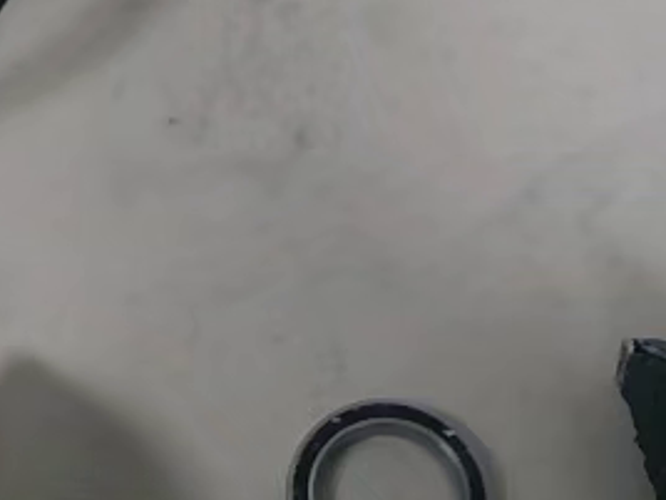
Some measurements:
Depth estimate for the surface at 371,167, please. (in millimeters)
117 millimeters

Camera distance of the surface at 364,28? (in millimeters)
126 millimeters

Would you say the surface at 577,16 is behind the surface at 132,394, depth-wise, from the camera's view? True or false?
True

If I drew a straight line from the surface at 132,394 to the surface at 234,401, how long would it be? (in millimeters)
11 millimeters

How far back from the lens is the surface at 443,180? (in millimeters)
117 millimeters

